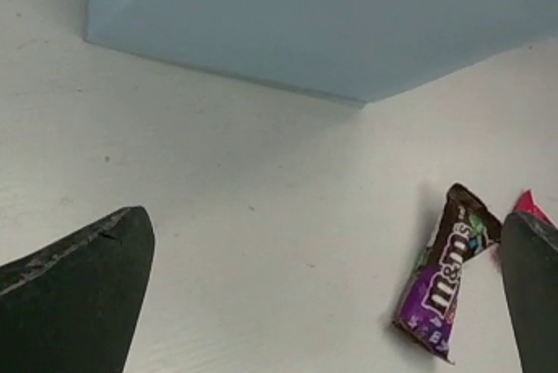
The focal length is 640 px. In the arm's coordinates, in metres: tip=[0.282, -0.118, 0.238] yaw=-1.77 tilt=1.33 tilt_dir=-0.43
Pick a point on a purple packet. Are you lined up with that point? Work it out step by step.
Purple packet: at (467, 228)
Spot straight below the gripper: (29, 306)
Offset right in the image ≈ 0.290 m
Offset up in the image ≈ 0.077 m
Image right, in the arm's axes = (cos(yaw), sin(yaw)) = (cos(-1.77), sin(-1.77)) = (-0.198, -0.980)
Image up, in the arm's axes = (-sin(yaw), cos(yaw)) = (0.980, -0.198)
Move = offset right × image right + offset up × image up = 0.290 × (-0.198, -0.980) + 0.077 × (0.980, -0.198) = (0.018, -0.299) m
New position = tip + move = (0.282, -0.118) + (0.018, -0.299) = (0.300, -0.417) m
Length of the move = √(0.018² + (-0.299)²) = 0.300 m
Lined up (within 0.02 m)? 0.300 ≥ 0.02, so no
